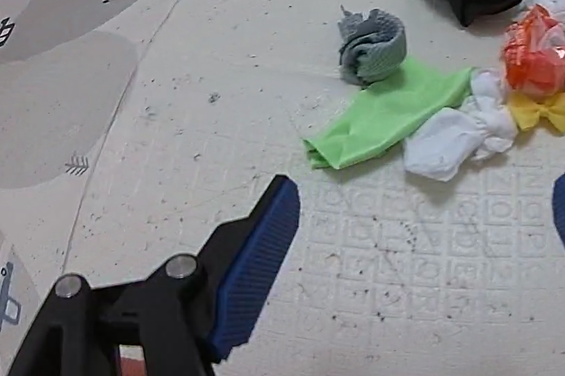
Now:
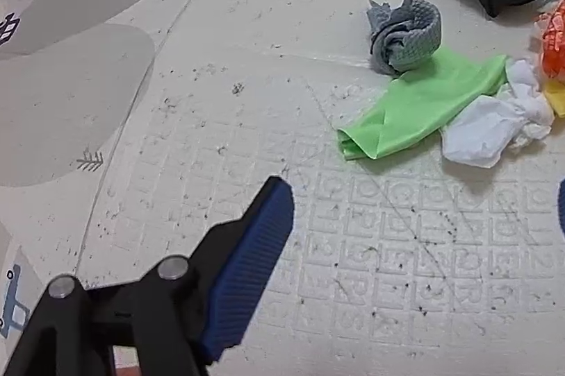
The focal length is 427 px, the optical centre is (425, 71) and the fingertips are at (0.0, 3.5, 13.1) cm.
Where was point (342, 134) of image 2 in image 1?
[308, 144]
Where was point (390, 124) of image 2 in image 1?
[354, 135]
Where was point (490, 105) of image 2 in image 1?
[452, 118]
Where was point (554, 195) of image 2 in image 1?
[516, 208]
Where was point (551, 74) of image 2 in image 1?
[515, 87]
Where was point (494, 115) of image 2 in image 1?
[455, 128]
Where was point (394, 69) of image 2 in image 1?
[362, 79]
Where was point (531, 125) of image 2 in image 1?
[492, 138]
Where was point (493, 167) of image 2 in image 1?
[451, 180]
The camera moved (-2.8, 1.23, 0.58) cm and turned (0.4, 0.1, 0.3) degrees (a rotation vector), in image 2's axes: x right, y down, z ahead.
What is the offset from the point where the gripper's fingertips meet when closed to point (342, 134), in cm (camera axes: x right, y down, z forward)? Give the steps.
In image 1: (308, 144)
Lens distortion: too large to triangulate
Depth: about 30.7 cm
Right of the camera: about -6.1 cm
Down from the camera: about 4.6 cm
From the fingertips = (right, down, depth) - fingertips = (-6.1, 4.6, 30.7) - (0.0, 3.5, 13.1) = (-6.1, 1.1, 17.6) cm
Is that point where the fingertips would close? no
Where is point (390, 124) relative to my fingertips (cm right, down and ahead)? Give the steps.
In image 1: (354, 135)
Lens distortion: small
Corrected for the turn = (354, 135) rotated by (-0.4, -0.1, -0.3) degrees = (354, 138)
Disparity in x = 354 - 390 = -36 px
Pixels from centre = 354 - 425 = -71 px
Depth = (focal length * move right - pixels from centre * move ahead) / disparity = (427 * (-2.8) - (-71) * 0.58) / (-36) = (-1195.6 - (-41.18)) / (-36) = -1154.42 / (-36) = 32.1 cm
Right of the camera = (x - centre x) * depth / focal length = (390 - 425) * 32.1 / 427 = -2.6 cm
Down from the camera = (y - centre y) * depth / focal length = (124 - 71) * 32.1 / 427 = 4.0 cm
From the fingertips = (right, down, depth) - fingertips = (-2.6, 4.0, 32.1) - (0.0, 3.5, 13.1) = (-2.6, 0.5, 19.0) cm
Is that point where the fingertips would close? no
